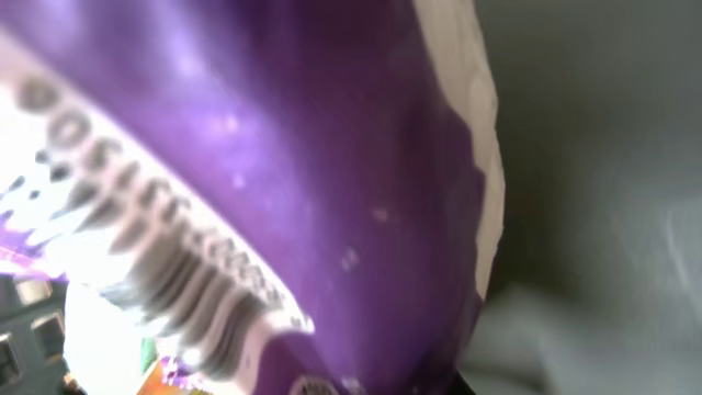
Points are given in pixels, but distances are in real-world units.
The straight-line distance between the point at [331, 322] and the point at [49, 363] is 24.1cm.
Subtracting the depth of the point at [331, 322] from that of the point at [34, 336] gives 14.5cm.
Seen from the camera, the point at [370, 247] lies at a depth of 6.0cm.
